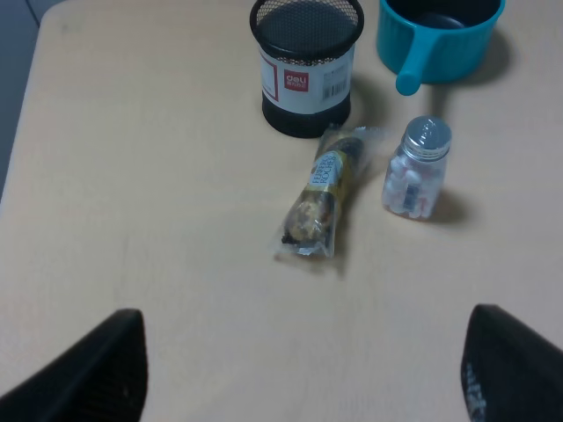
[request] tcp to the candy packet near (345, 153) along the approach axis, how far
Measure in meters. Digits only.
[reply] 0.302
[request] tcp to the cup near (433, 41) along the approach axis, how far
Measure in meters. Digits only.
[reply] 0.350
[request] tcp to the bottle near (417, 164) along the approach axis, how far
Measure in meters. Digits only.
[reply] 0.255
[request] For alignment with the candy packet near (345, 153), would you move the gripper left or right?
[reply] right
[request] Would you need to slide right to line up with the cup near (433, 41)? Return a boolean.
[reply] True
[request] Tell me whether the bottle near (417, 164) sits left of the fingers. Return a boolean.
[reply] False
